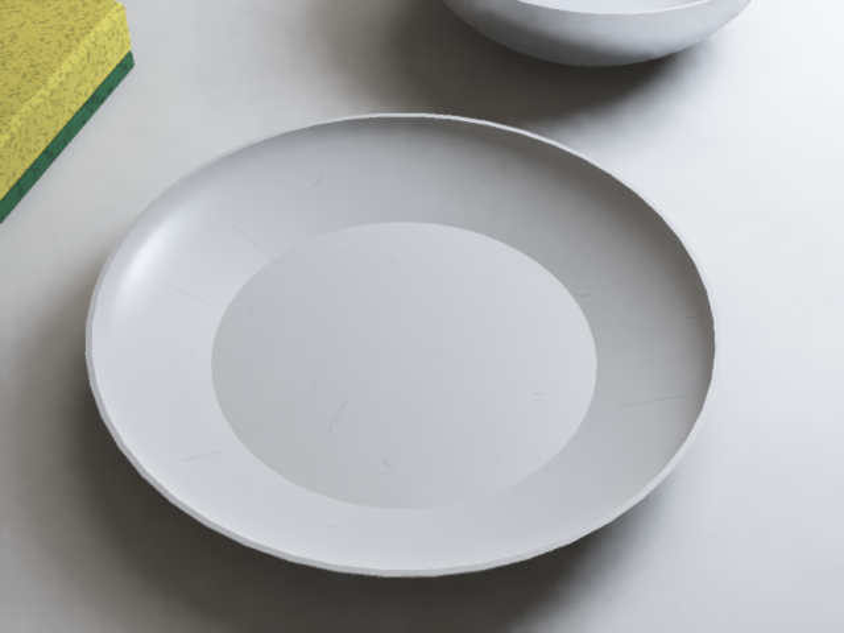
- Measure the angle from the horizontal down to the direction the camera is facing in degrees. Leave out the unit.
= 46
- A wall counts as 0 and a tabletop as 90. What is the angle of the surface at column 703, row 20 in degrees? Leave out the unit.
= 12
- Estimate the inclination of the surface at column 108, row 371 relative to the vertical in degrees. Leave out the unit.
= 48
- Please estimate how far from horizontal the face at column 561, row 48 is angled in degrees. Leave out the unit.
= 61
